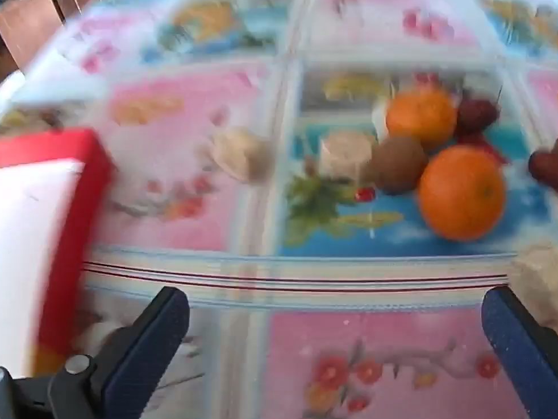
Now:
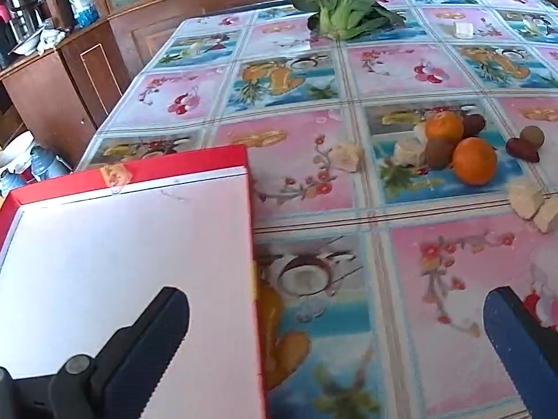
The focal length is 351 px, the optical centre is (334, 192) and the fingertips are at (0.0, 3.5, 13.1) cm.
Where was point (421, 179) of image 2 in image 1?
[357, 211]
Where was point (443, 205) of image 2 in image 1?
[382, 274]
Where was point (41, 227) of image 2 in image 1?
out of view
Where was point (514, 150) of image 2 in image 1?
[542, 171]
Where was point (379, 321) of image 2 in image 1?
out of view
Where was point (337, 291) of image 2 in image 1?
[160, 404]
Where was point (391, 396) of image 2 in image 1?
out of view
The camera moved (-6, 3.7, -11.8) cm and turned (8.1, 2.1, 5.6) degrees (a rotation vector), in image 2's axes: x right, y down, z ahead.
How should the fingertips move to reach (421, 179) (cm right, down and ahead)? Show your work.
Match in image 1: (357, 211)
Lens distortion: small
With the camera's turn undone = (357, 211) rotated by (-8.1, -2.1, -5.6) degrees = (349, 260)
Disparity in y = 260 - 179 = 81 px
Pixels from centre = 260 - 192 = 68 px
Depth = (focal length · move down - pixels from centre · move ahead) / disparity = (351 · 3.7 - 68 · (-11.8)) / 81 = (1298.7 - (-802.4)) / 81 = 2101.1 / 81 = 25.9 cm
Right of the camera ≈ 6.6 cm
Down from the camera ≈ -1.0 cm
Offset = (right, down, depth) - fingertips = (6.6, -1.0, 25.9) - (0.0, 3.5, 13.1) = (6.6, -4.5, 12.8) cm
Between the fingers? no
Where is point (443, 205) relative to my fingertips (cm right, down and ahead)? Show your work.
Match in image 1: (382, 274)
Lens distortion: small
With the camera's turn undone = (382, 274) rotated by (-8.1, -2.1, -5.6) degrees = (381, 323)
Disparity in y = 323 - 205 = 118 px
Pixels from centre = 323 - 192 = 131 px
Depth = (focal length · move down - pixels from centre · move ahead) / disparity = (351 · 3.7 - 131 · (-11.8)) / 118 = (1298.7 - (-1545.8)) / 118 = 2844.5 / 118 = 24.1 cm
Right of the camera ≈ 7.8 cm
Down from the camera ≈ 1.0 cm
Offset = (right, down, depth) - fingertips = (7.8, 1.0, 24.1) - (0.0, 3.5, 13.1) = (7.8, -2.5, 11.0) cm
Between the fingers? no
